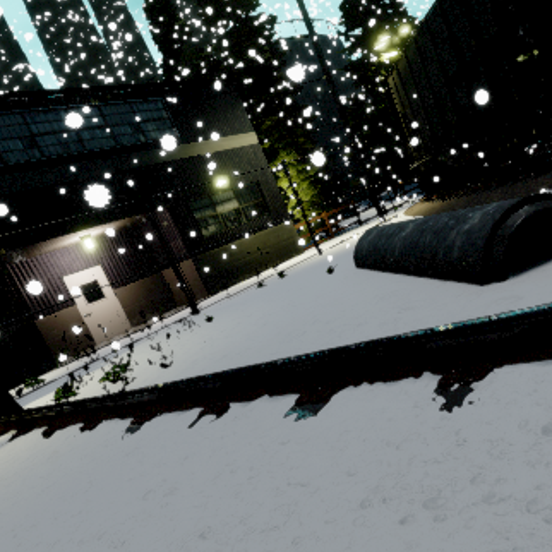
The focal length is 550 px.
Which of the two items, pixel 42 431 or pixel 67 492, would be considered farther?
pixel 42 431

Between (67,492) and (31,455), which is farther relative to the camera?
(31,455)

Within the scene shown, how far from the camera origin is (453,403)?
6.28 ft

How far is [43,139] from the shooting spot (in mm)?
18742

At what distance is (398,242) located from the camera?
6.64m

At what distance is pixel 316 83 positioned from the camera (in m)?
41.9

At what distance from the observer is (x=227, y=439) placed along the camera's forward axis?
8.73 feet

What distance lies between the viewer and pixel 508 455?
55.6 inches

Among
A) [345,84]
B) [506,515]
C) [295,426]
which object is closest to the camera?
[506,515]

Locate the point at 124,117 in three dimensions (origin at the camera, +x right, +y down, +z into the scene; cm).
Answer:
(-503, -529, 2096)

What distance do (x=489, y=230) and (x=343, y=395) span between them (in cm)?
221

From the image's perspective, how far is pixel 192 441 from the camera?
9.62 ft

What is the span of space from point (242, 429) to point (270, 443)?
41cm

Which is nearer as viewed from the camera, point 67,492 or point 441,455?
point 441,455

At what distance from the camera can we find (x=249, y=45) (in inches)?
1151

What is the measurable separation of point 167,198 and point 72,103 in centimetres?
397

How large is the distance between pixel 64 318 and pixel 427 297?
17.1 metres

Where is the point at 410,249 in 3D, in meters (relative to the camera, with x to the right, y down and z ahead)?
(1.52, -0.27, 6.01)

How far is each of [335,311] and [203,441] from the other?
10.7 ft

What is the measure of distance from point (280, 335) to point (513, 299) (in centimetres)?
293

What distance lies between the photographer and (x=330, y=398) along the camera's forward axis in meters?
2.54

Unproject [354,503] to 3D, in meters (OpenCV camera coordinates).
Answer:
(0.24, 0.70, 1.58)

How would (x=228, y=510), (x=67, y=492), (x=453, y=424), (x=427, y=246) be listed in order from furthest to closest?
(x=427, y=246) > (x=67, y=492) > (x=228, y=510) > (x=453, y=424)
